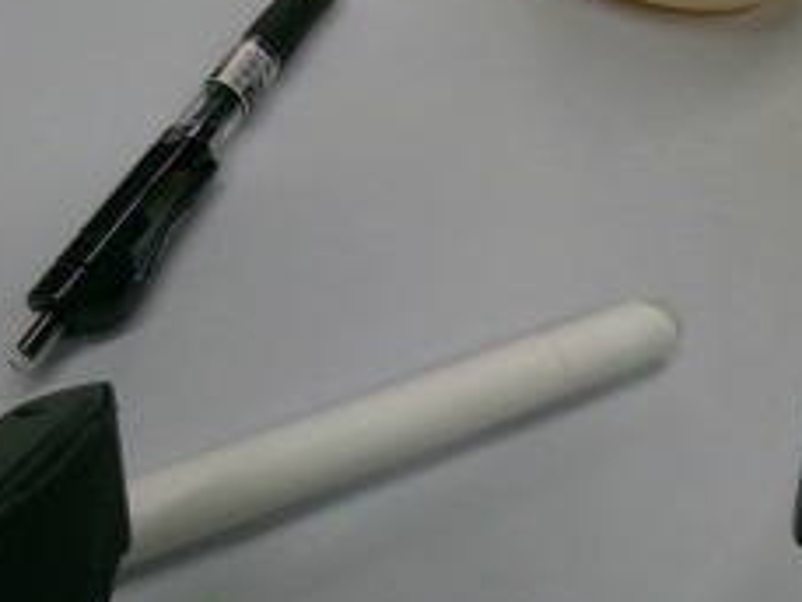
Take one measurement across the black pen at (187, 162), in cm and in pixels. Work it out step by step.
Real size ≈ 1.3 cm
Opposite edges: (157, 138), (209, 179)
Apparent size = √((209 − 157)² + (179 − 138)²) = 66 px
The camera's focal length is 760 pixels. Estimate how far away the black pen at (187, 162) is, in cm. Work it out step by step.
Depth = focal length × real size / apparent size = 760 × 1.3 / 66 = 15.0 cm
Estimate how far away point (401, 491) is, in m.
0.14
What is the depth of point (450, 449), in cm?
14.0
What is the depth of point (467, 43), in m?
0.20
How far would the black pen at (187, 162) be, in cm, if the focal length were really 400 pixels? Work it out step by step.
Depth = focal length × real size / apparent size = 400 × 1.3 / 66 = 7.9 cm
